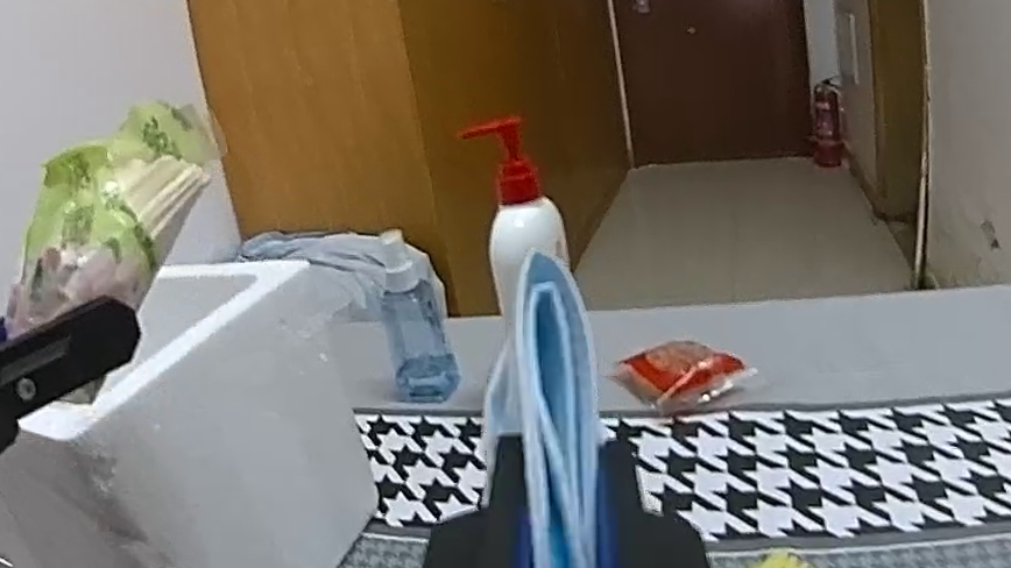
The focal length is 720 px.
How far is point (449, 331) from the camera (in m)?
0.635
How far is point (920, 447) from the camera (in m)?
0.378
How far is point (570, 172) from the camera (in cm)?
275.0
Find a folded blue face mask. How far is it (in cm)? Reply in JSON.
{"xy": [549, 413], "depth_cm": 10.5}
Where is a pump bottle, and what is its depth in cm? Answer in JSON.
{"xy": [523, 227], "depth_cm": 43.6}
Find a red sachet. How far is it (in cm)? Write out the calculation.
Location: (684, 373)
Edges: (628, 390), (741, 358)
Apparent size = sqrt((741 - 628)^2 + (390 - 358)^2) = 117 px
True size: about 8.1 cm
Distance from the camera = focal length * true size / apparent size = 720 * 8.1 / 117 = 49.8 cm
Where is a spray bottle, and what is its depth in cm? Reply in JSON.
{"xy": [416, 331], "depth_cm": 51.3}
